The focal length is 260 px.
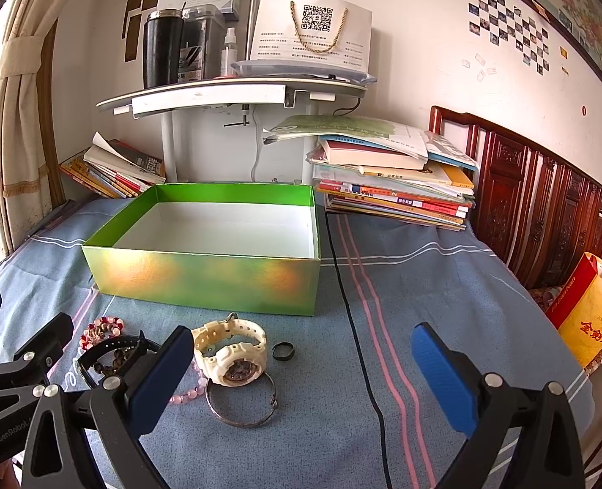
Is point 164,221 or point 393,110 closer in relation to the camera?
point 164,221

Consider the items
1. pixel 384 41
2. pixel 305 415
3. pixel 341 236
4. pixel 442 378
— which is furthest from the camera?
pixel 384 41

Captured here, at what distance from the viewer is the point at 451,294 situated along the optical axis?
30.0 centimetres

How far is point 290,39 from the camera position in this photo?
1.285 ft

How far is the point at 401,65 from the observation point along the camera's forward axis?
516mm

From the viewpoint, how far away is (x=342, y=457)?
139 mm

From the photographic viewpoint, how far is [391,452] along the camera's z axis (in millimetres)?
140

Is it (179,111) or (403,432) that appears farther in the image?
(179,111)

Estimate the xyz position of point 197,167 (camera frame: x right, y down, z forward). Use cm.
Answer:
(-27.9, -21.0, 64.3)

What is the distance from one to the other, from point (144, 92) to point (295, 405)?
0.452 metres

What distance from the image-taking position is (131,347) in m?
0.202

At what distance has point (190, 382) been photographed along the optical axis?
18.8cm

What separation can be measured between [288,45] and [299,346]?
51.4 centimetres

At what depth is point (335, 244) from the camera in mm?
391

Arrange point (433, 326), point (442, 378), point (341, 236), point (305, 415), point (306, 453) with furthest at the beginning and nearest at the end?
1. point (341, 236)
2. point (433, 326)
3. point (305, 415)
4. point (306, 453)
5. point (442, 378)

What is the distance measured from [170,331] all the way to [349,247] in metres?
0.268

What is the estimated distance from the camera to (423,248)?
374 mm

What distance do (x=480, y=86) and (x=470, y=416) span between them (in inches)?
33.23

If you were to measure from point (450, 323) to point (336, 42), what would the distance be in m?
0.521

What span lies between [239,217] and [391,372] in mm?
325

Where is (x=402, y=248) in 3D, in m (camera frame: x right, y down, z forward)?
(0.156, 0.005, 0.380)

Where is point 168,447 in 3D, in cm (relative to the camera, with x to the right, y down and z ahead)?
(-10.1, 15.1, 13.2)

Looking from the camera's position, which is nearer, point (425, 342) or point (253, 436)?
point (425, 342)
